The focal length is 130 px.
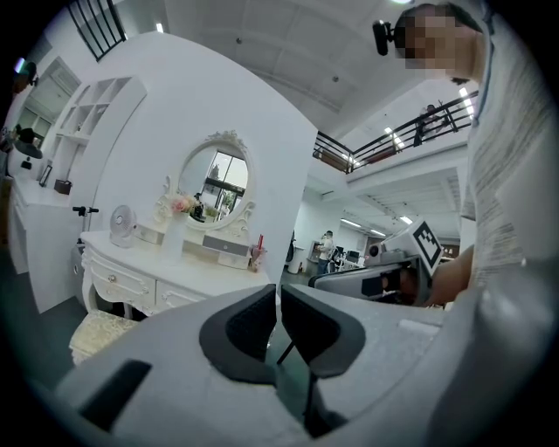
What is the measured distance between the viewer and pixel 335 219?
14.035 feet

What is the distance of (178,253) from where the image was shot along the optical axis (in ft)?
1.601

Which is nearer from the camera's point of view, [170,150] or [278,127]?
[170,150]

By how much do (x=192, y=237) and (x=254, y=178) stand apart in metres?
0.557

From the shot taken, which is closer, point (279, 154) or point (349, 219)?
point (279, 154)

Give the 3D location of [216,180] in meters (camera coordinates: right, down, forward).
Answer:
(-0.455, -0.289, 0.865)

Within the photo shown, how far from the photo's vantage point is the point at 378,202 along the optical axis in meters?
3.480

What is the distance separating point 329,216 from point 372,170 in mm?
2120

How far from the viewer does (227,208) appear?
2.923 ft

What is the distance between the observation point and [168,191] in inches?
27.45

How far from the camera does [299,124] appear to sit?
1.021 m

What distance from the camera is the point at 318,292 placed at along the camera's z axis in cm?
9.1

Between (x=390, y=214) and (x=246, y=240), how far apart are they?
16.098 feet

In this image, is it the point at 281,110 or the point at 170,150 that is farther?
the point at 281,110

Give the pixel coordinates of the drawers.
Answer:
[118, 282]

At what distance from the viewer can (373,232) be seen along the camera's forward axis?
14.887 feet

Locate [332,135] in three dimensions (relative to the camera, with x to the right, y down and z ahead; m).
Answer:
(1.760, -2.864, 3.820)

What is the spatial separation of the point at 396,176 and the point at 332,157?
6.017ft
